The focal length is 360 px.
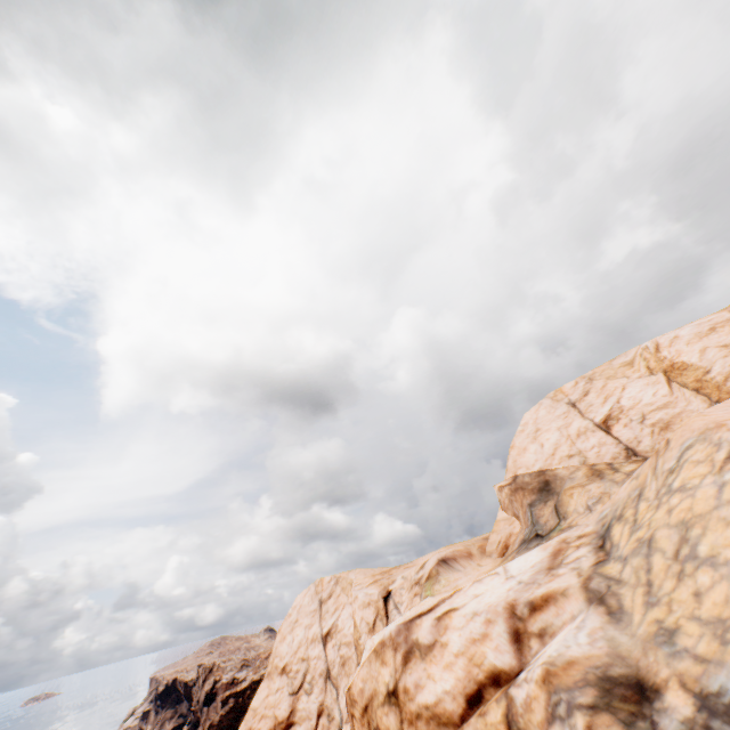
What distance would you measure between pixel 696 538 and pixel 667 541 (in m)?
0.83

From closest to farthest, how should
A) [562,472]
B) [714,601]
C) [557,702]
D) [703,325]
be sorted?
[714,601], [557,702], [703,325], [562,472]

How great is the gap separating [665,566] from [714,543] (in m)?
1.46

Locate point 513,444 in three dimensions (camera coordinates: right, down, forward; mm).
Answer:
(15714, 8369, 38531)

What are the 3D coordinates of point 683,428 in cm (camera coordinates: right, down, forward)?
(1066, 212, 1220)

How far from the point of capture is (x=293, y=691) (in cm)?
4141

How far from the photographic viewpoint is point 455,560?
3238 cm

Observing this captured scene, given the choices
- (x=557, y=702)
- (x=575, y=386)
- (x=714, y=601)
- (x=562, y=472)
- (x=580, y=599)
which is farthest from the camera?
(x=575, y=386)

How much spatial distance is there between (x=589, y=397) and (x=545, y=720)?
31187mm

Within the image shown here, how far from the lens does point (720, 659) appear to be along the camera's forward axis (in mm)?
7445

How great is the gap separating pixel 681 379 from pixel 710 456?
67.2 feet

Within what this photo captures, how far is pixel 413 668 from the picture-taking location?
1337 cm

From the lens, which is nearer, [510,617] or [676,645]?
[676,645]

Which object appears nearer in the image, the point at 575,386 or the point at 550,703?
the point at 550,703

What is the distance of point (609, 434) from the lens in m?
30.6

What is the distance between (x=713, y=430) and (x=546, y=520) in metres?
19.8

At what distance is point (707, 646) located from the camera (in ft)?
25.6

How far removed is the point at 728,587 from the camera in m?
8.05

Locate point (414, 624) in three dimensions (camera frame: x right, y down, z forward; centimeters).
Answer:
(192, 1006, 1415)

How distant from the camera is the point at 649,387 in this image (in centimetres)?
2952

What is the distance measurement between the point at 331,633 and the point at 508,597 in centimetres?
3853

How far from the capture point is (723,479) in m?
9.48

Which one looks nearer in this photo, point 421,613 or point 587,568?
point 587,568
